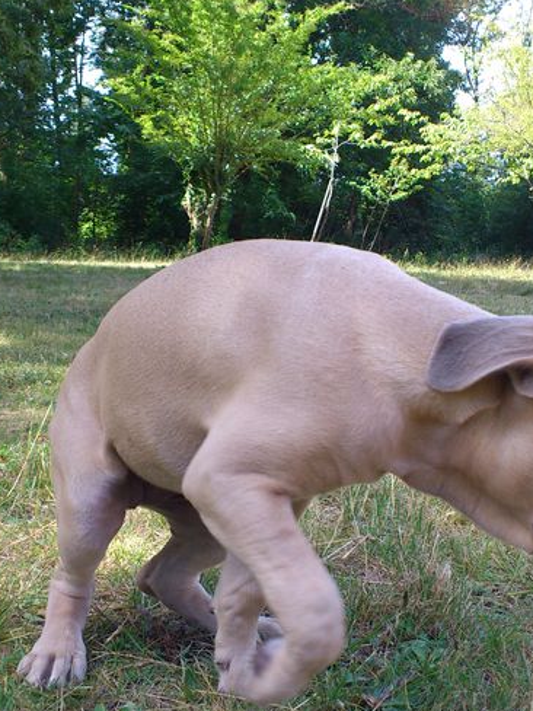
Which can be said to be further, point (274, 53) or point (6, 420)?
point (274, 53)

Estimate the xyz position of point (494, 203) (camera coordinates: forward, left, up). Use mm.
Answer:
(29408, -6943, 4630)

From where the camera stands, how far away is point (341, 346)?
2.41m

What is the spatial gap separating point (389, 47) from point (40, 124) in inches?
431

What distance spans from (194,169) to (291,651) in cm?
2225

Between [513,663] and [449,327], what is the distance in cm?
130

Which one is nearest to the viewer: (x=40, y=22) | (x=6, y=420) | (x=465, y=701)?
(x=465, y=701)

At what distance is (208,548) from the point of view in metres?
3.26

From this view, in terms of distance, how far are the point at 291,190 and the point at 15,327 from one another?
19440 mm

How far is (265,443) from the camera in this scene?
234 cm

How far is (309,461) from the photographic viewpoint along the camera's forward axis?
2.35 meters

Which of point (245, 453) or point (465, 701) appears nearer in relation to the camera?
point (245, 453)

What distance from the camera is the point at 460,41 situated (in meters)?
32.6

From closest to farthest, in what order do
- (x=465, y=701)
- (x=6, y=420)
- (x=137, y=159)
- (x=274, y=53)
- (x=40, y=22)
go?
(x=465, y=701)
(x=6, y=420)
(x=40, y=22)
(x=274, y=53)
(x=137, y=159)

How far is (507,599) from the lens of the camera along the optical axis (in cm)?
362

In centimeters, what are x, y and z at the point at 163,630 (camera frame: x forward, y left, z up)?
(337, 36, -96)

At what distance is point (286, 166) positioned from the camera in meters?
27.7

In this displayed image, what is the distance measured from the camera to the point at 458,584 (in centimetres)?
352

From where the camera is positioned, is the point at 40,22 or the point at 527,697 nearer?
the point at 527,697

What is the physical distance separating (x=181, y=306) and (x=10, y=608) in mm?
1288

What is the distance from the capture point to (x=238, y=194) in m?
26.9

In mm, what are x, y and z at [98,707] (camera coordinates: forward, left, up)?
(2742, 481, -1007)

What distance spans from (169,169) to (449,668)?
2443 cm
